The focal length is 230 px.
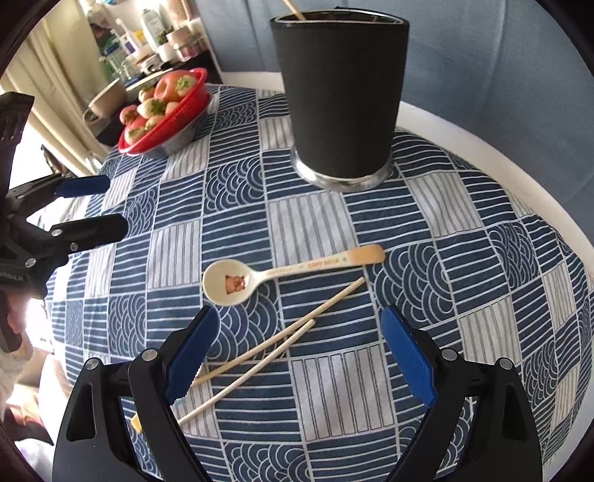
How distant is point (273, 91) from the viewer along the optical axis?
1.075ft

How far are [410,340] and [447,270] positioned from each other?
127mm

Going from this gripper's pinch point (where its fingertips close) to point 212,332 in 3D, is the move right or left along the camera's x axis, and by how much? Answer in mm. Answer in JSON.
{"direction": "left", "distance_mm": 42}

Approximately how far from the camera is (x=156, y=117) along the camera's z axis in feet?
0.736

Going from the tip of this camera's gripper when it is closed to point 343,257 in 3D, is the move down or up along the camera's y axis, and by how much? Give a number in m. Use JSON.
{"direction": "up", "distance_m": 0.027}

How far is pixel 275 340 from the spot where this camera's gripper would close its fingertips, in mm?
57

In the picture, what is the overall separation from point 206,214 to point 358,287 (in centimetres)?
17.2

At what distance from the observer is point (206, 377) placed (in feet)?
0.530

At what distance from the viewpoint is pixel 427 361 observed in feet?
0.214

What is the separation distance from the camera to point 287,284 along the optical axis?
7.45 inches

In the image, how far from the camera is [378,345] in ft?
0.517

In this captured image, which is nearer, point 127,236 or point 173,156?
point 127,236

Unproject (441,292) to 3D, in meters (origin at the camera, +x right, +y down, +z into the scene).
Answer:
(0.125, 0.039, 0.164)

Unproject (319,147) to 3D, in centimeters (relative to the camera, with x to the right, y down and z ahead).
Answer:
(2.0, -8.7, 18.9)

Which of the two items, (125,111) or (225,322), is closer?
(225,322)

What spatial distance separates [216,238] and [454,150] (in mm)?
317

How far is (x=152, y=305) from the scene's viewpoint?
7.78 inches

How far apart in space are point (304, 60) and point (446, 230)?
191 millimetres

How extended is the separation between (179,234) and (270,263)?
11.3 centimetres

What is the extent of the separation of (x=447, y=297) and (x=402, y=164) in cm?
15.1

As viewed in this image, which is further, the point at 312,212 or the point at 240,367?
the point at 312,212

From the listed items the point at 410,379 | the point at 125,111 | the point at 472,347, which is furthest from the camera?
the point at 125,111

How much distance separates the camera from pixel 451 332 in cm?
14.9

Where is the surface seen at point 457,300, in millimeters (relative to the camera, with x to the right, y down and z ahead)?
(140, 47, 159)

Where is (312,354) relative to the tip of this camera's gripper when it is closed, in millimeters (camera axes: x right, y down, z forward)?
(11, 47, 34)

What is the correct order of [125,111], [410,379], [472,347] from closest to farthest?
[410,379], [472,347], [125,111]

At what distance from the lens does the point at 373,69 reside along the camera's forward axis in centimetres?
11.0
